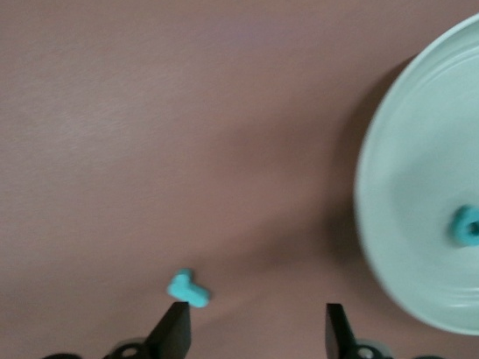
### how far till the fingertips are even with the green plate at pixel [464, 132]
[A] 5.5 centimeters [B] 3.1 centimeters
[A]

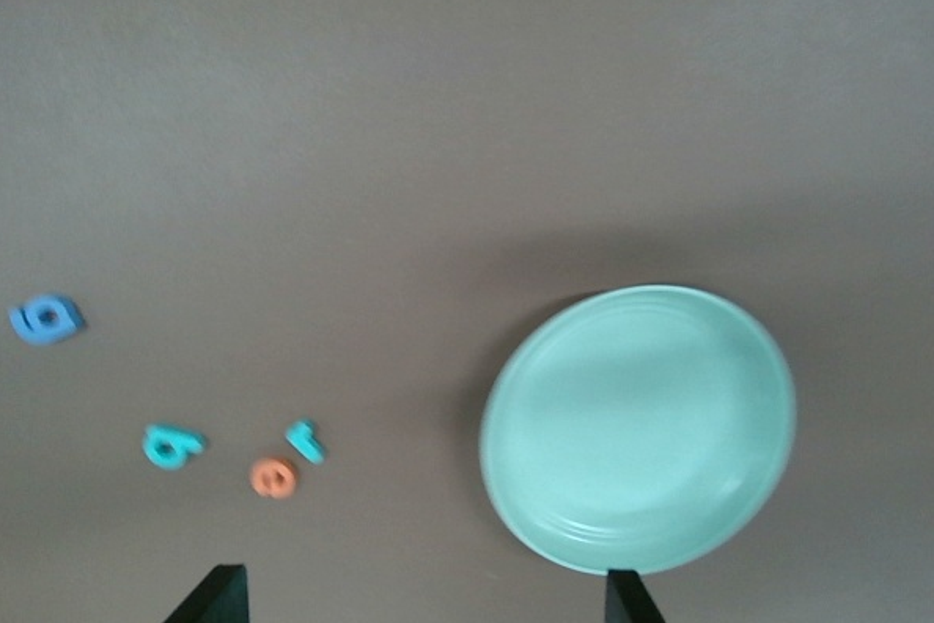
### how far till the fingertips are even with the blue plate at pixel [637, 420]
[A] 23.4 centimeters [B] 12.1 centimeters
[A]

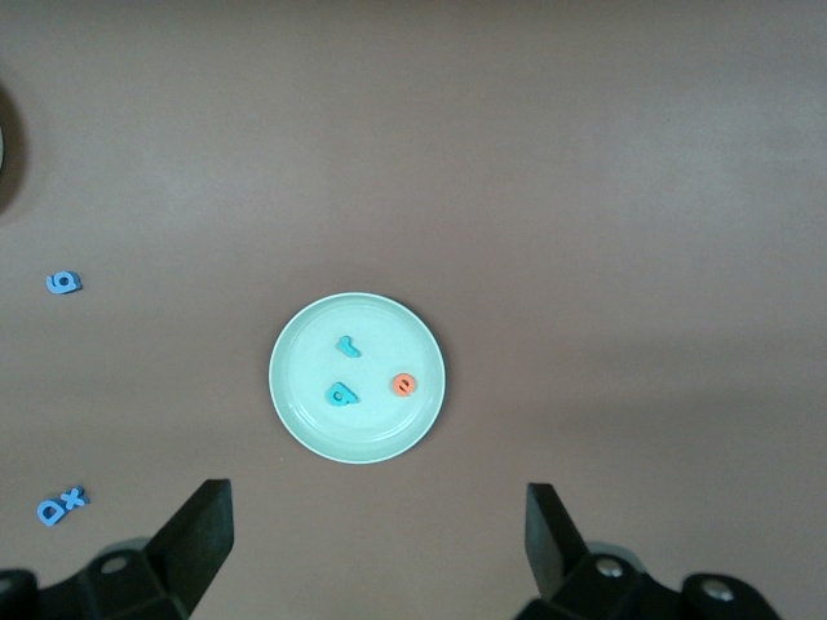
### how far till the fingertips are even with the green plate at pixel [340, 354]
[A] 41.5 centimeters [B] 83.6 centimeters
[A]

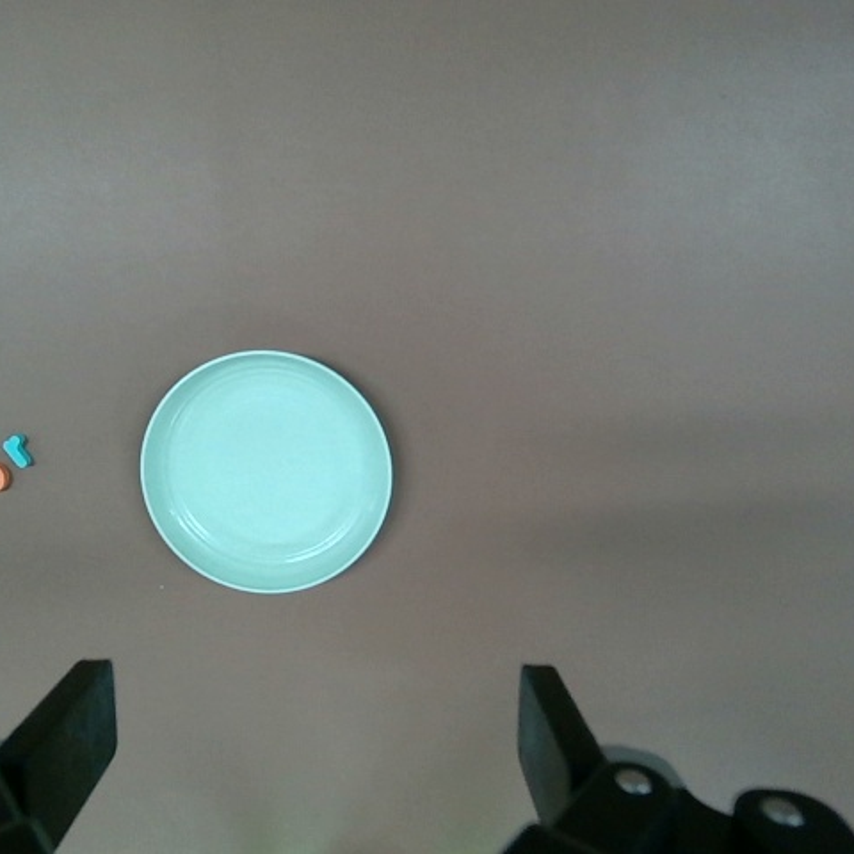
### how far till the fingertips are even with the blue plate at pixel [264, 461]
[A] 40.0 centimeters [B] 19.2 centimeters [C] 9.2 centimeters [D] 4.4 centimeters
[A]

